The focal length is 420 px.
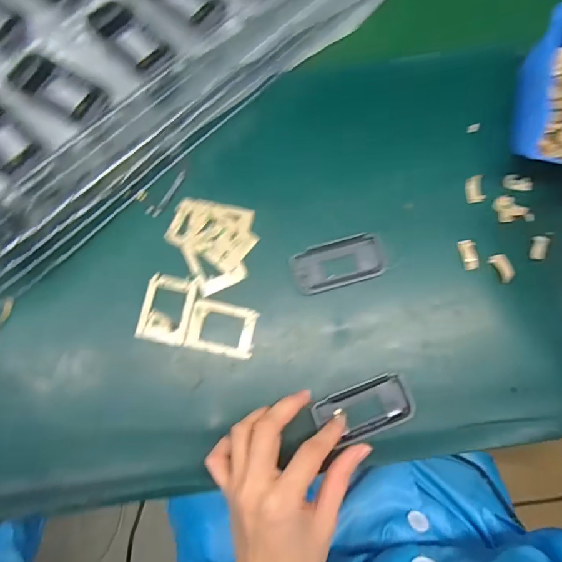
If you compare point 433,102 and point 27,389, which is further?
point 433,102

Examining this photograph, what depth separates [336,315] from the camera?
1.154 feet

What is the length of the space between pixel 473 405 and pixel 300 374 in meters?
0.139

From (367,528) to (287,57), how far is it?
0.445 metres

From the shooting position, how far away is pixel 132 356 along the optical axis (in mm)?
345

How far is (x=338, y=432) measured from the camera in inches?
12.35

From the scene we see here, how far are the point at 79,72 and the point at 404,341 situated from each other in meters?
0.324

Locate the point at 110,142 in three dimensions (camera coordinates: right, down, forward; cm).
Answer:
(-12.9, -10.6, 32.3)

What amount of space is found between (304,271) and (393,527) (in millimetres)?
256

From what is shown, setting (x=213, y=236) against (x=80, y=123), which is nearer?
(x=80, y=123)

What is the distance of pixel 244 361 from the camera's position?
0.344 m

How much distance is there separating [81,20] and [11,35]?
5.3 centimetres

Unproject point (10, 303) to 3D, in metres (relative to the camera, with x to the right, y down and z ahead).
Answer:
(-0.221, 0.019, 0.346)

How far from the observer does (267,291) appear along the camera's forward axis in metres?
0.356

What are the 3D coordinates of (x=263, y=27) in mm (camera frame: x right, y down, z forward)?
(-14, -212, 356)

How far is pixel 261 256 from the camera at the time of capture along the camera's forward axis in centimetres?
36.2

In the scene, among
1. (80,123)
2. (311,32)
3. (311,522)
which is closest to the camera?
(311,522)

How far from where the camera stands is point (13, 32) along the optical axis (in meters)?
0.325

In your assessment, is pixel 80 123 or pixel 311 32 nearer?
pixel 80 123

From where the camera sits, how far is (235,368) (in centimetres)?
34.3

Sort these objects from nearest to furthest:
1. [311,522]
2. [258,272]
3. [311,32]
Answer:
[311,522] → [258,272] → [311,32]

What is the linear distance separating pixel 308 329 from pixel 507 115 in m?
0.275

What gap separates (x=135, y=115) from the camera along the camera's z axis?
12.76 inches
